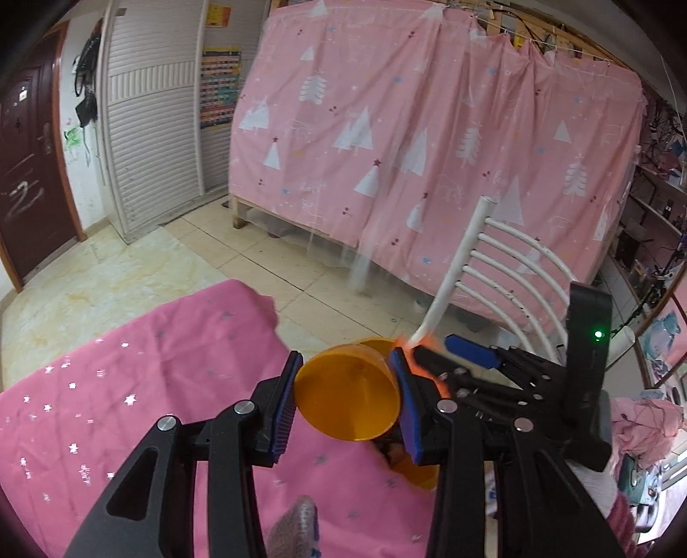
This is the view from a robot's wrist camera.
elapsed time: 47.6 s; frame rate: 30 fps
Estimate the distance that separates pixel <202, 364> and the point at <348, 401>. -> 17.3 centimeters
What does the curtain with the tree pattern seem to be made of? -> It seems to be made of fabric.
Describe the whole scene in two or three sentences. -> A black gripper holds an orange-yellow cup-like object above a table with a pink, star-patterned cloth. A second black device with a green light is on the right, near a white slatted chair back. Behind them are a pale tiled floor, a large patterned curtain, a white cabinet and a dark door.
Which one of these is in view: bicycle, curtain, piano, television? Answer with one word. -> Curtain
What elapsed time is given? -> The elapsed time given is 47.6 s.
